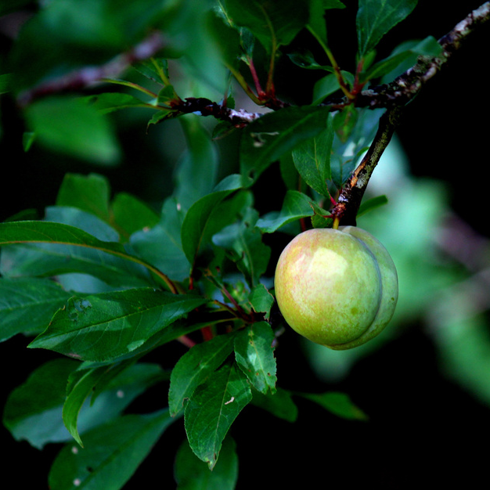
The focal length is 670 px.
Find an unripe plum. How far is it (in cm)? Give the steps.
Location: (336, 286)
Opposite edges: (286, 246), (384, 327)
Apparent span = √((384 - 286)² + (327 - 246)²) = 127 px
Real span ≈ 3.9 cm
Distance = focal length × real span / apparent span = 670 × 3.9 / 127 = 20.6 cm
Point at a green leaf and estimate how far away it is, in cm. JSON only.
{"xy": [28, 235], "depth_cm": 20.8}
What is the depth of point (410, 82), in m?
0.211
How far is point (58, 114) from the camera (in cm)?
13.8
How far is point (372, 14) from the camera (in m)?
0.200
